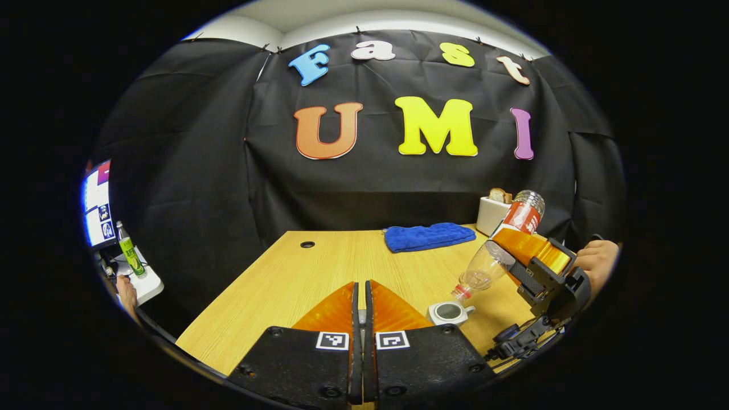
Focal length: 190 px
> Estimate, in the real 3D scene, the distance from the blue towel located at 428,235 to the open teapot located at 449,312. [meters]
0.408
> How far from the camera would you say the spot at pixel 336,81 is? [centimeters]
64.4
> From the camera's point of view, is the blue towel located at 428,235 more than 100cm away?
no
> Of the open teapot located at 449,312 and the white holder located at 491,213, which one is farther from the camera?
white holder
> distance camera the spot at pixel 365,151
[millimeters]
675
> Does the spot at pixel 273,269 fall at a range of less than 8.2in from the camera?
no
